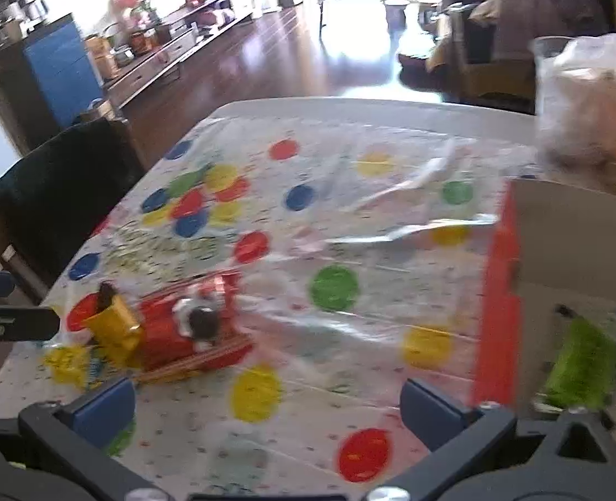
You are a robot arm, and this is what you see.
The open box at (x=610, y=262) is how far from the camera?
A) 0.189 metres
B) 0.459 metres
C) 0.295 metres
C) 0.295 metres
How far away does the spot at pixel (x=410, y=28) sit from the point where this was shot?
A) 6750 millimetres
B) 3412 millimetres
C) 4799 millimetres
B) 3412 millimetres
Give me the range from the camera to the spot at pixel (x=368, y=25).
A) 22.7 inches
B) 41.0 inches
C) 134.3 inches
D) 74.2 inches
C) 134.3 inches
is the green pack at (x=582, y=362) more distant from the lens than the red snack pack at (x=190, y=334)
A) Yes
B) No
B) No
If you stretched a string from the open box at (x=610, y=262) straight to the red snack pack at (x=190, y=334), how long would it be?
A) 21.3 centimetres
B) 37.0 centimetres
B) 37.0 centimetres
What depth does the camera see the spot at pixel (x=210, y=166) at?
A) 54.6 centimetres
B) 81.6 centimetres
A) 54.6 centimetres
